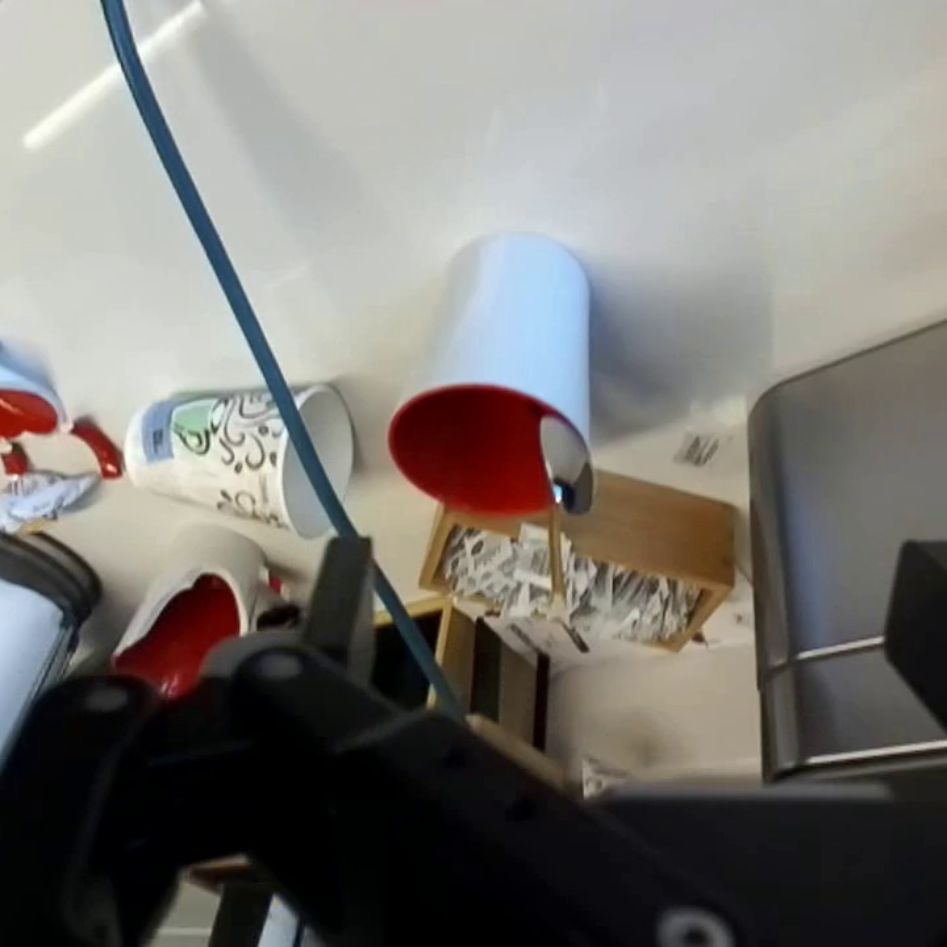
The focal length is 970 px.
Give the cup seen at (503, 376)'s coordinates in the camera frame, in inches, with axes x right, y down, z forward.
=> (0.9, -1.6, 15.4)
